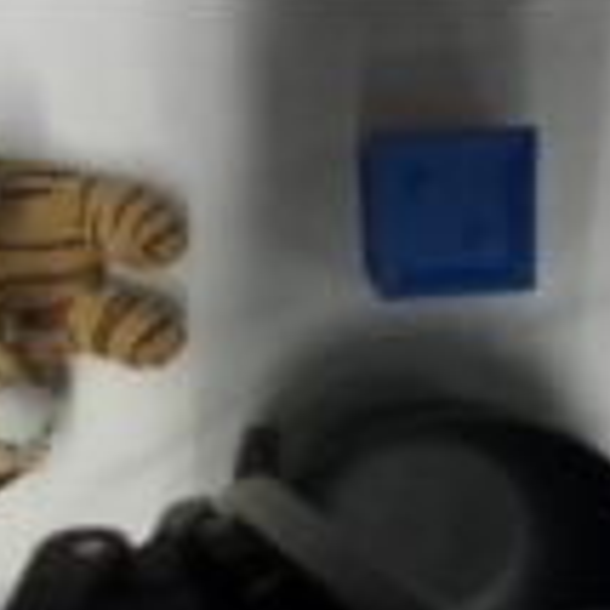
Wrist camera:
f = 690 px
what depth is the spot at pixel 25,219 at 24.8 centimetres
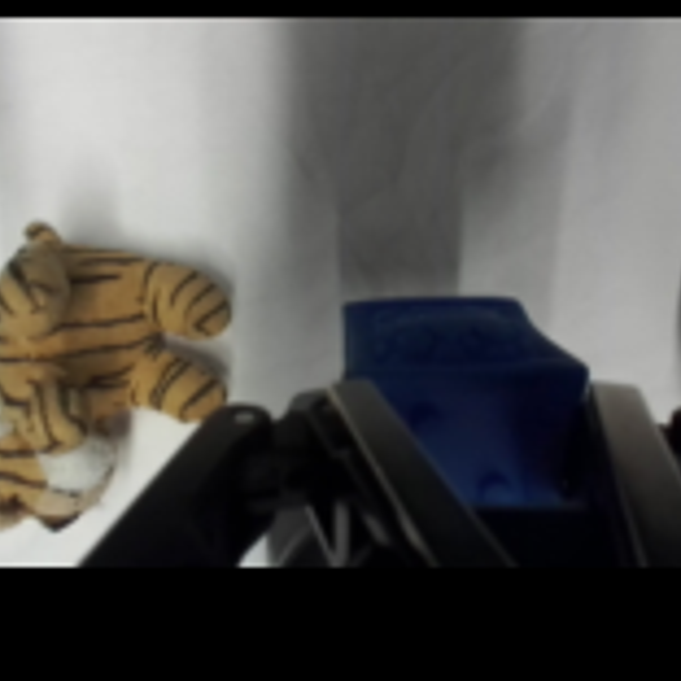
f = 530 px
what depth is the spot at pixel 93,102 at 22.8 centimetres
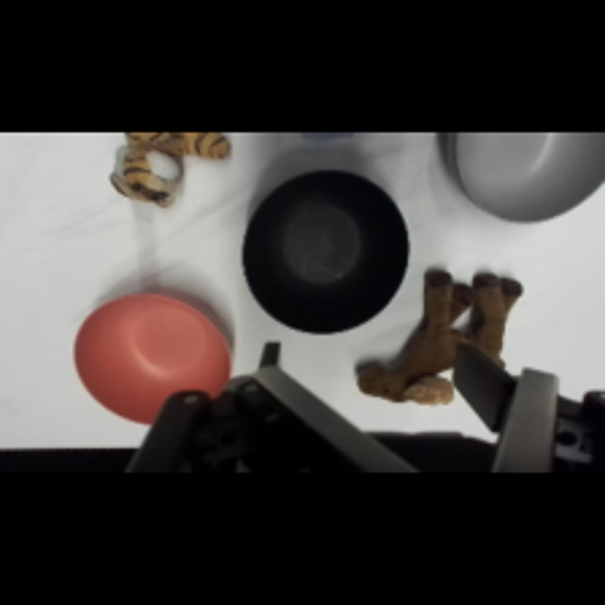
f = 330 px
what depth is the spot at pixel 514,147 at 37.1 centimetres
